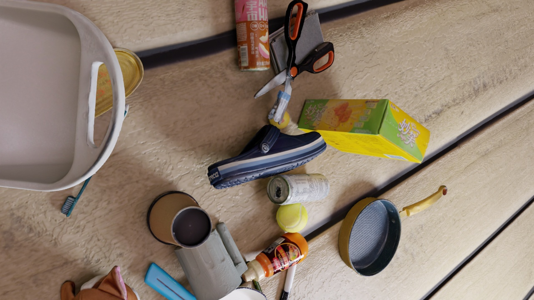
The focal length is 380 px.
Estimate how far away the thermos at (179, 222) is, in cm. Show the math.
Opposite edges: (146, 221), (211, 221)
Actual size parallel to the image plane: about 10.4 cm
Size in the image = 211 - 146 = 65 px
Depth = focal length * actual size / size in the image = 380 * 10.4 / 65 = 60.8 cm
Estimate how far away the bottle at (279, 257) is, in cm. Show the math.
Opposite edges: (244, 281), (304, 237)
Actual size parallel to the image plane: about 14.9 cm
Size in the image = sqrt((304 - 244)^2 + (281 - 237)^2) = 74 px
Depth = focal length * actual size / size in the image = 380 * 14.9 / 74 = 76.5 cm
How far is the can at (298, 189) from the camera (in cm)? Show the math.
Opposite edges: (266, 191), (329, 184)
Actual size parallel to the image plane: about 12.7 cm
Size in the image = sqrt((329 - 266)^2 + (191 - 184)^2) = 63 px
Depth = focal length * actual size / size in the image = 380 * 12.7 / 63 = 76.6 cm
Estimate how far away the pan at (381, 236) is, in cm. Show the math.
Opposite edges: (441, 185), (366, 276)
Actual size parallel to the image plane: about 30.2 cm
Size in the image = sqrt((441 - 366)^2 + (276 - 185)^2) = 118 px
Depth = focal length * actual size / size in the image = 380 * 30.2 / 118 = 97.3 cm
